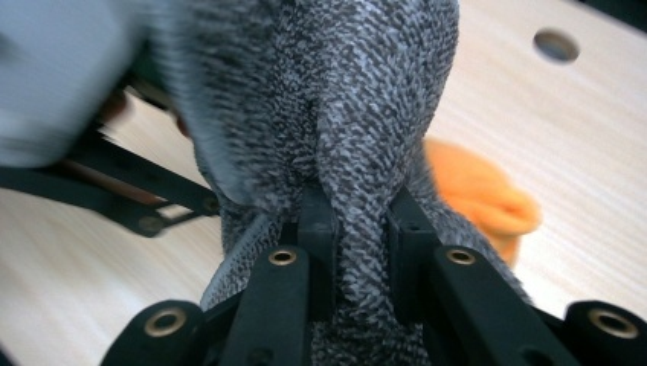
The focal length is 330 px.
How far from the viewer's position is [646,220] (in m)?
0.280

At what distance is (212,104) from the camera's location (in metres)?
0.084

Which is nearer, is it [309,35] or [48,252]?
[309,35]

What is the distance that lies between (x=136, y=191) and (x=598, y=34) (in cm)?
49.4

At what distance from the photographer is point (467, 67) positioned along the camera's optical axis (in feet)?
1.126

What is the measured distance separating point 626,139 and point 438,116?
0.182m

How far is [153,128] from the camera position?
0.291 metres

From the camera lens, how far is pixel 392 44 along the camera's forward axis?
79mm

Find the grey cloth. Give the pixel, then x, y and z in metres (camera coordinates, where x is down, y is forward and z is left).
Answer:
[359, 115], at (-0.016, 0.080, -0.009)

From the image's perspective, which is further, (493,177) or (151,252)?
(493,177)

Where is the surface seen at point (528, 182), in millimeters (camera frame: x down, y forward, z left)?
(0, 289, -180)

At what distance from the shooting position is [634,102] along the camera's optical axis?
0.336 meters

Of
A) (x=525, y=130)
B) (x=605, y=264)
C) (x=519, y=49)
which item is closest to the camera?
(x=605, y=264)

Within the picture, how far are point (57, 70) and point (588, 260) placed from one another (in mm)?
346

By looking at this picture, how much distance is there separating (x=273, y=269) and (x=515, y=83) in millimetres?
362

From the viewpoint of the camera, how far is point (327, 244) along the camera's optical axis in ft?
0.240

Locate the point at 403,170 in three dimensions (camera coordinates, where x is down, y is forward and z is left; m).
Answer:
(-0.003, 0.087, -0.021)

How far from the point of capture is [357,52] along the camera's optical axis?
0.260ft
